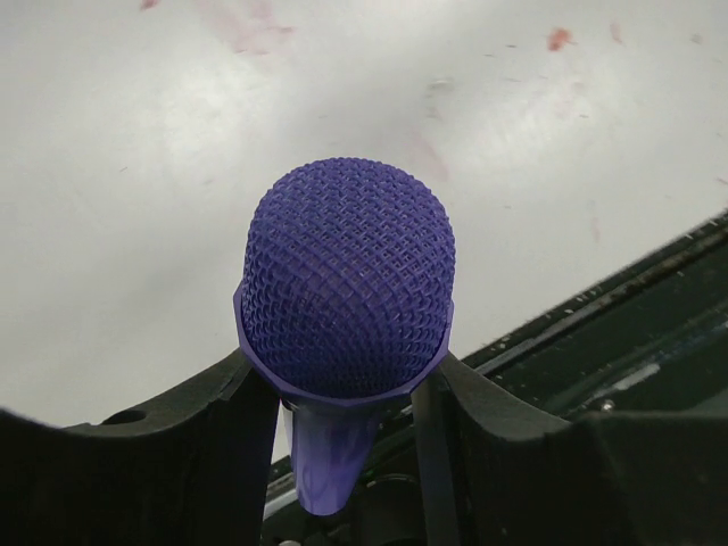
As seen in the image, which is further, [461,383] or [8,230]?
[8,230]

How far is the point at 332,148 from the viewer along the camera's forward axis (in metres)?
0.257

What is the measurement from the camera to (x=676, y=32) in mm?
258

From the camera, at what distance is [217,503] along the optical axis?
81mm

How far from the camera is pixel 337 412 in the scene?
0.108 meters

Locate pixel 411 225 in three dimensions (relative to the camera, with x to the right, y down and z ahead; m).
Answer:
(0.010, -0.012, 0.101)

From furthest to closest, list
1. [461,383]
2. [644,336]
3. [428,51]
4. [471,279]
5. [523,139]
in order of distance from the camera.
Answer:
[644,336] → [471,279] → [523,139] → [428,51] → [461,383]

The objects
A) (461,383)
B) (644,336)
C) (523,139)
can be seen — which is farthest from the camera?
(644,336)

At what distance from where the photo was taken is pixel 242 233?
0.268 m

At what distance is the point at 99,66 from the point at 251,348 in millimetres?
208

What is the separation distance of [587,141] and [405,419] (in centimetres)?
22.9

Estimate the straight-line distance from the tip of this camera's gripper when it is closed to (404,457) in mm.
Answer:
228

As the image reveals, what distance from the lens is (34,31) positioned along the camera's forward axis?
21.9cm

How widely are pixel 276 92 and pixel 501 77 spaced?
128mm

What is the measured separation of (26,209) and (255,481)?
0.765 feet

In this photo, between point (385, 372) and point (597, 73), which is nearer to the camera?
point (385, 372)

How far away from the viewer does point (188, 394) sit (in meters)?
0.087

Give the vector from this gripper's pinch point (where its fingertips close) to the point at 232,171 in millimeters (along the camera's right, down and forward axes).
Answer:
(-71, -80, 105)

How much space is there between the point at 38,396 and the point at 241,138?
0.713 feet

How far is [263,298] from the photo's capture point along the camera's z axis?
0.099 meters

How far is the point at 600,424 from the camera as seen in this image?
0.035 m

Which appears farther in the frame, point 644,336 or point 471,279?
point 644,336

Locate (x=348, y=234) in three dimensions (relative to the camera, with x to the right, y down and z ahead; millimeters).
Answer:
(-4, -9, 96)

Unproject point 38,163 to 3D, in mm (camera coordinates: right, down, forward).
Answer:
(-179, -63, 240)

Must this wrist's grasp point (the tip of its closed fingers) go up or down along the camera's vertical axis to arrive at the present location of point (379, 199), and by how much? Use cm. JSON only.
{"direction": "up", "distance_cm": 3.7}

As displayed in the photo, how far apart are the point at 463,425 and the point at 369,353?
31 mm

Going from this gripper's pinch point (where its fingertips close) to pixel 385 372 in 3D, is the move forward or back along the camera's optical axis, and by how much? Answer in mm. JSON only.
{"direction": "back", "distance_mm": 49}
